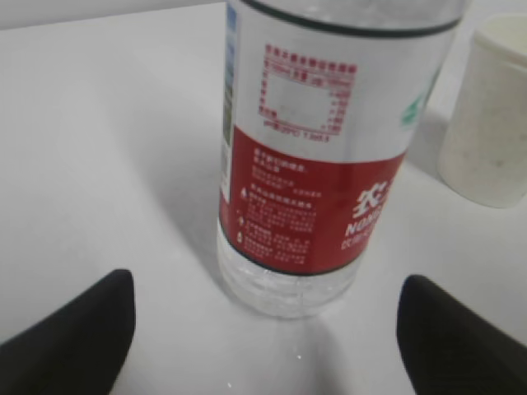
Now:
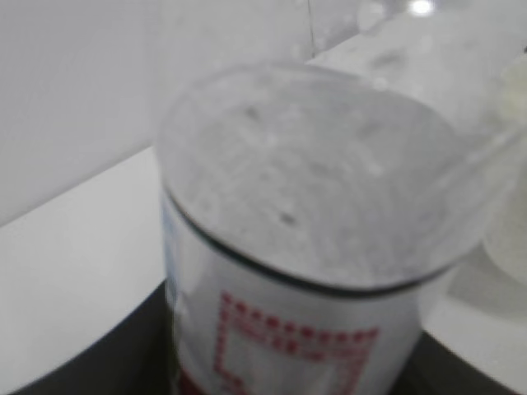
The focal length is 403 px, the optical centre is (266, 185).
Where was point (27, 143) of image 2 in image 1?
out of view
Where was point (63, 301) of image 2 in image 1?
[7, 89]
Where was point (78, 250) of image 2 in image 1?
[34, 56]
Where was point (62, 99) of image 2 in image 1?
out of view
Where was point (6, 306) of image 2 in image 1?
out of view
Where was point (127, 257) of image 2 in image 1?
[84, 76]
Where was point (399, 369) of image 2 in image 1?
on the gripper
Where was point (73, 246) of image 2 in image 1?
[29, 52]
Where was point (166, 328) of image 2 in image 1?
on the gripper
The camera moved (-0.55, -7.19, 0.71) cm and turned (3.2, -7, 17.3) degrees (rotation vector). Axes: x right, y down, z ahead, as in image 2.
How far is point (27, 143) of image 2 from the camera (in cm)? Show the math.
Match in image 1: out of view, so can't triangulate
Estimated depth ≈ 36.8 cm
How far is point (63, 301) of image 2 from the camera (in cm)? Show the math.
Match in image 1: (7, 89)
Lens distortion: small
With the camera's turn undone = (7, 89) rotated by (-3.2, 7, -17.3) degrees = (61, 186)
Disparity in y = 186 - 301 = -115 px
Pixels from centre = 186 - 185 = 1 px
Depth = (focal length * move down - pixels from centre * move ahead) / disparity = (403 * (-7.19) - 1 * 0.71) / (-115) = (-2897.57 - 0.71) / (-115) = -2898.28 / (-115) = 25.2 cm
